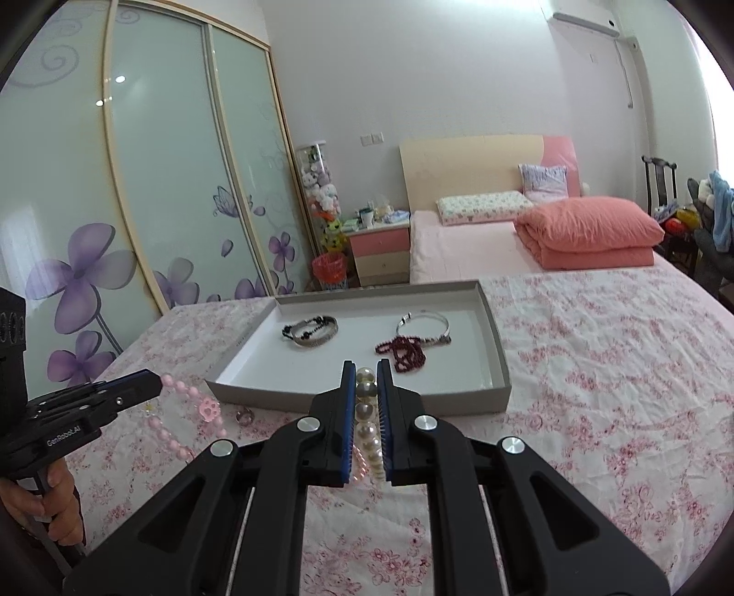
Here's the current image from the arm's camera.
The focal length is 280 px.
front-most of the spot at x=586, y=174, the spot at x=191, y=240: The spot at x=191, y=240
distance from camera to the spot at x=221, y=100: 120.0 cm
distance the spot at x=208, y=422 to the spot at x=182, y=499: 28.5 cm
